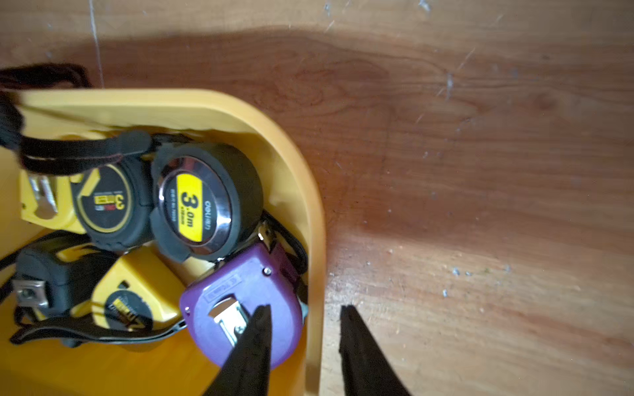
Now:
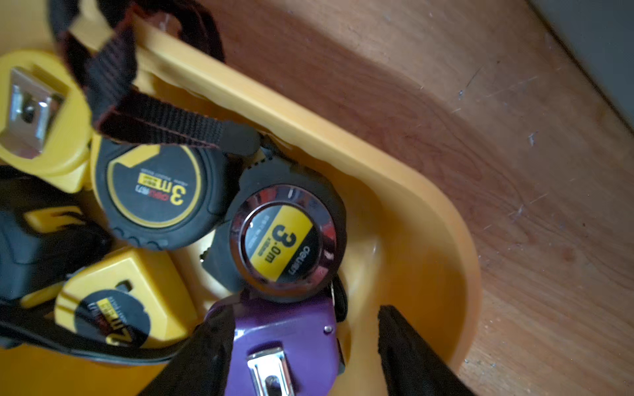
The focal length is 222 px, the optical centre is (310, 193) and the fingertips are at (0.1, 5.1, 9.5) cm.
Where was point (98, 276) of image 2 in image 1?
[107, 283]
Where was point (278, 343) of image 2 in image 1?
[230, 295]
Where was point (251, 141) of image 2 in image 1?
[141, 139]
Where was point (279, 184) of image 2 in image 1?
[169, 161]
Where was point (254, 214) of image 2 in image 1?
[164, 191]
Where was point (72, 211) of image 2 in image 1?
[88, 245]
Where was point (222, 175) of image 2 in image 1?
[142, 174]
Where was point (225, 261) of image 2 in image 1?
[169, 240]
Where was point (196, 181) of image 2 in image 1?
[125, 186]
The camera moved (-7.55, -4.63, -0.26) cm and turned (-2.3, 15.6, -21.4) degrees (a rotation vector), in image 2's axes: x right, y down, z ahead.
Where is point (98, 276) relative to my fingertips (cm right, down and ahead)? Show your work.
In image 1: (107, 283)
Lens distortion: small
Without the rotation = (107, 283) rotated by (2.3, -15.6, 21.4) degrees = (-71, 182)
Disparity in x = -71 - 98 = -169 px
Pixels from centre = -71 - 310 = -381 px
Depth = (focal length × move right - pixels from centre × move ahead) / disparity = (222 × (-7.55) - (-381) × (-0.26)) / (-169) = (-1676.1 - 99.06) / (-169) = -1775.16 / (-169) = 10.5 cm
Right of the camera ≈ -10.0 cm
Down from the camera ≈ 3.7 cm
From the fingertips = (right, down, depth) - fingertips = (-10.0, 3.7, 10.5) - (0.1, 5.1, 9.5) = (-10.1, -1.4, 1.0) cm
Between the fingers? no
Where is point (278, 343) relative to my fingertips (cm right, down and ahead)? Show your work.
In image 1: (230, 295)
Lens distortion: small
Without the rotation = (230, 295) rotated by (2.3, -15.6, 21.4) degrees = (118, 247)
Disparity in x = 118 - 278 = -160 px
Pixels from centre = 118 - 310 = -192 px
Depth = (focal length × move right - pixels from centre × move ahead) / disparity = (222 × (-7.55) - (-192) × (-0.26)) / (-160) = (-1676.1 - 49.92) / (-160) = -1726.02 / (-160) = 10.8 cm
Right of the camera ≈ -1.6 cm
Down from the camera ≈ 6.8 cm
From the fingertips = (right, down, depth) - fingertips = (-1.6, 6.8, 10.8) - (0.1, 5.1, 9.5) = (-1.7, 1.7, 1.3) cm
Between the fingers? no
